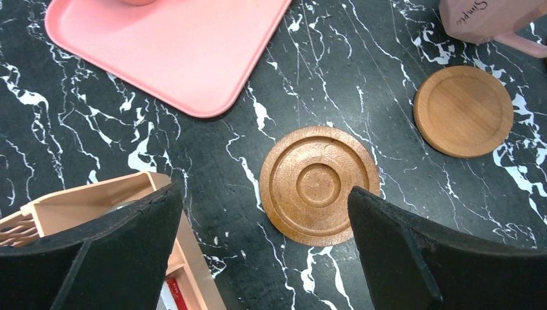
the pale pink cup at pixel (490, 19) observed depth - 23.5 centimeters
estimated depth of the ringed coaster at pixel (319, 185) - 25.9 centimeters
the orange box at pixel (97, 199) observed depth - 22.9 centimeters
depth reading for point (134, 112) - 28.0 centimeters
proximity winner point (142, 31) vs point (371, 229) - point (371, 229)
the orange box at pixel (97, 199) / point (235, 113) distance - 14.3 centimeters
